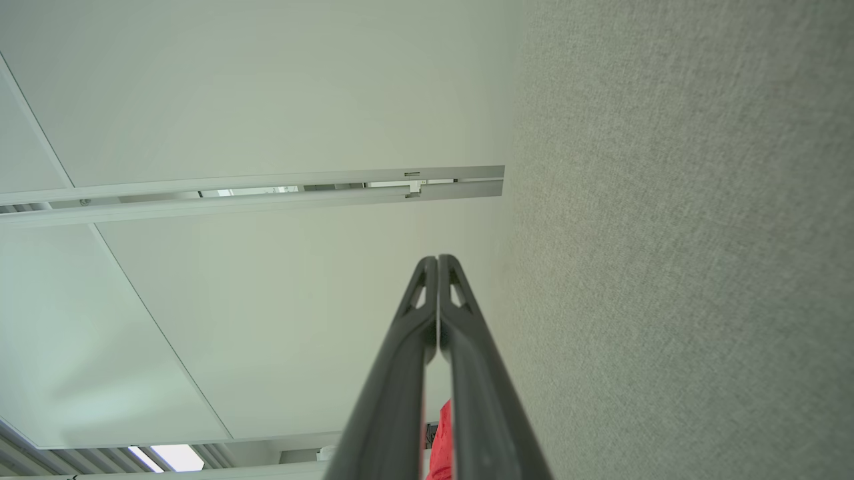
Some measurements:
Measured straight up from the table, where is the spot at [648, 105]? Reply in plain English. Its height is 0.0 centimeters.
